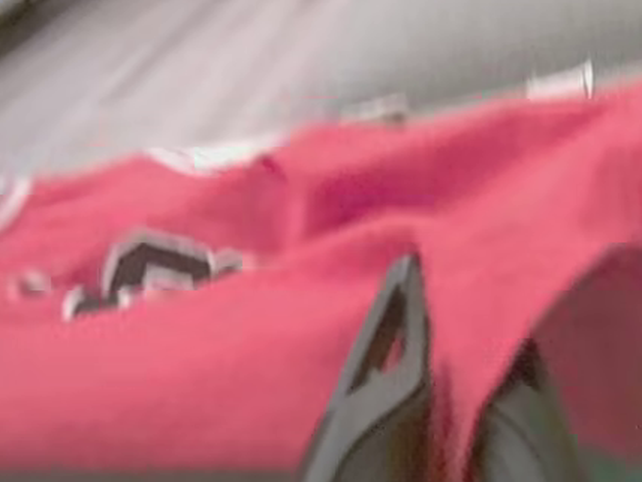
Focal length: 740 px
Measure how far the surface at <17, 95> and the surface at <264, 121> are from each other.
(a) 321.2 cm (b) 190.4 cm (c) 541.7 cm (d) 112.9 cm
d
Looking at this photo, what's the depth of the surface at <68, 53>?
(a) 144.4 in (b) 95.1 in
b
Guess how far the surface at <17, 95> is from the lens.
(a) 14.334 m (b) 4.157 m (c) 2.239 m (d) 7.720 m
c
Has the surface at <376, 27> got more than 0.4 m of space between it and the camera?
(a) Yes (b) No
a
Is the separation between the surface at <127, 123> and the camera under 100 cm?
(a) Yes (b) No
b
